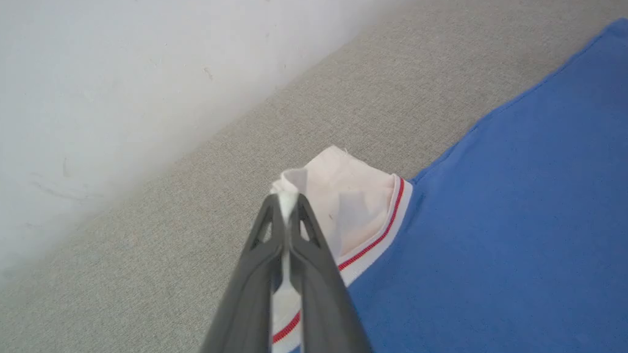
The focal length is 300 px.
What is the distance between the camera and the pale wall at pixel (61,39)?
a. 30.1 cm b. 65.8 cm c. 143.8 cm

a. 30.1 cm

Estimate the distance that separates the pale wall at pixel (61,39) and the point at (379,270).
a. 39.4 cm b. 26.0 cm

a. 39.4 cm

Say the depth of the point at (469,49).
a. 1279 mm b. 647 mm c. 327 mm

c. 327 mm

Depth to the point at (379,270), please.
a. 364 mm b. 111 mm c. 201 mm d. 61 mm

c. 201 mm

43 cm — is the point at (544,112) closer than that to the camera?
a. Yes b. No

a. Yes

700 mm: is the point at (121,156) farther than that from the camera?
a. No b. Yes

a. No

